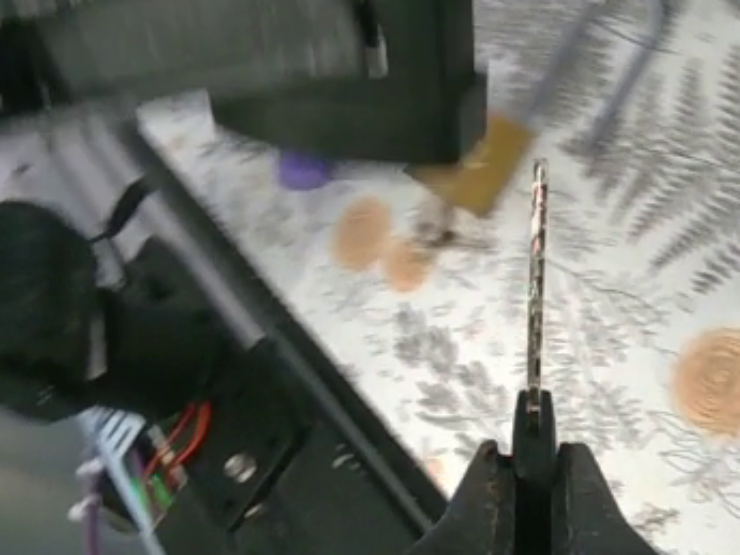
How far off is the spot at pixel <415, 532> from whoever took this picture? 40 cm
How far off is the spot at pixel <9, 16> from whoever took this picture? 19 cm
How far off is the spot at pixel <678, 228> from whoever took this picture? 36 cm
How far off is the spot at pixel <713, 526> from whoever took this picture? 31 cm
How far off is the spot at pixel <97, 28> from whoever took this picture? 18 cm
How far off is the spot at pixel <550, 217> from whoever took this picture? 41 cm
